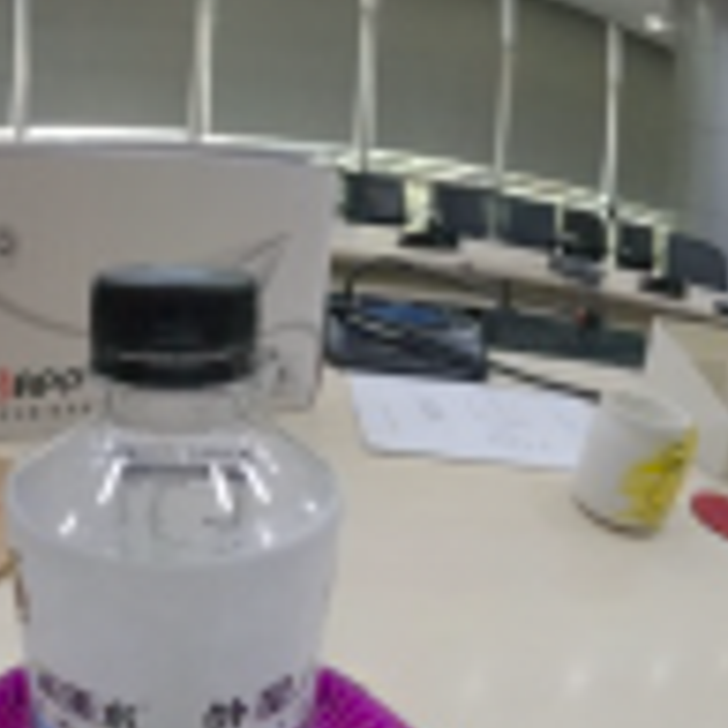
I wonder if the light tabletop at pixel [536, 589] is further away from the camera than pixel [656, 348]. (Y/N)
N.
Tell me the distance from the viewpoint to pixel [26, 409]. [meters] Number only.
0.444
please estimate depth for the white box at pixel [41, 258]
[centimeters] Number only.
41.6
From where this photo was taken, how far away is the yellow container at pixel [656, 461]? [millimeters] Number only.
444
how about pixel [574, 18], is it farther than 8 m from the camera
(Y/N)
N.
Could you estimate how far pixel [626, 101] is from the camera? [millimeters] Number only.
5893
